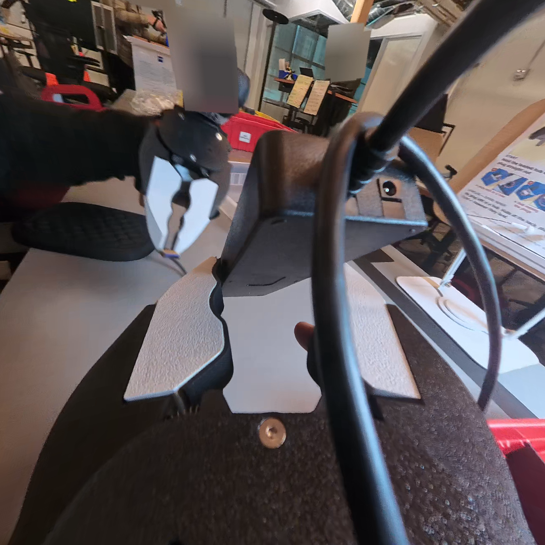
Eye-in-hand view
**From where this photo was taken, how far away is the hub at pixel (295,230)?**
2.5 inches.

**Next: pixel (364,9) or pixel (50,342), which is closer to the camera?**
Pixel (50,342).

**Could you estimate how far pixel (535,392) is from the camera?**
13.5 inches.

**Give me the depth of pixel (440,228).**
133.8 inches.

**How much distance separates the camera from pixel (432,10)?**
126.6 inches.

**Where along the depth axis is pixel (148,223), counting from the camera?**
8.9 inches.

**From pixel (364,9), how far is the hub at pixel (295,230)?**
207.3 inches.

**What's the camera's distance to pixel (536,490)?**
6.9 inches.

